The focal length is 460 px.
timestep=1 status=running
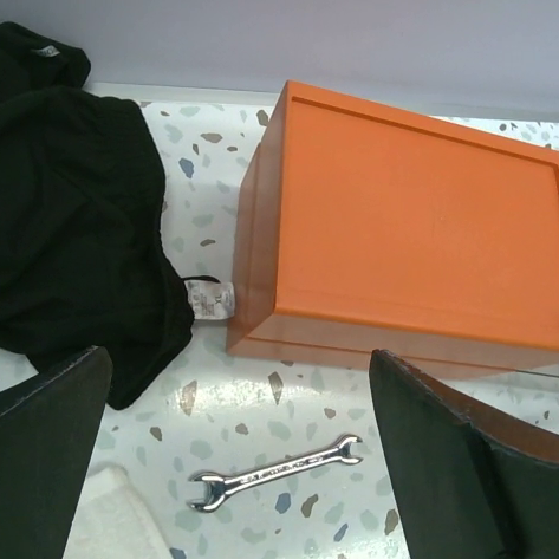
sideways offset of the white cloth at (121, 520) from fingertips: Left 9.3 centimeters
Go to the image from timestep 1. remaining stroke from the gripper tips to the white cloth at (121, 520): 0.9 centimeters
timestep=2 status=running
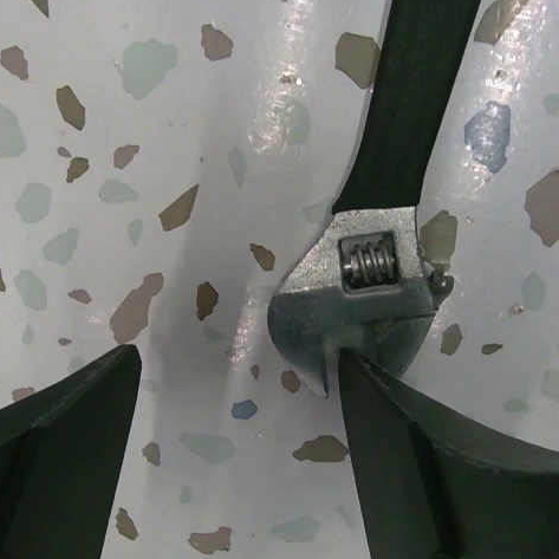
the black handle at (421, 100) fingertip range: 9.2 centimeters
